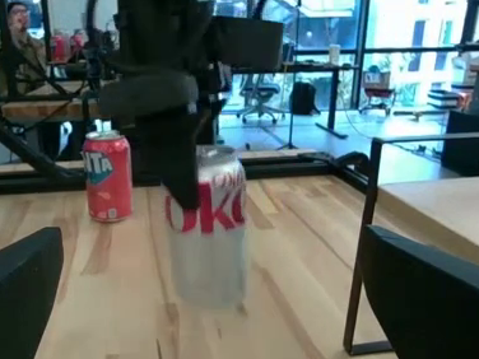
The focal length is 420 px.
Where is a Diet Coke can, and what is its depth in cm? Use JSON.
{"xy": [208, 231], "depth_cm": 30.6}
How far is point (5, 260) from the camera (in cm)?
8.4
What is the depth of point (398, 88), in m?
3.962
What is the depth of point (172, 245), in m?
0.325
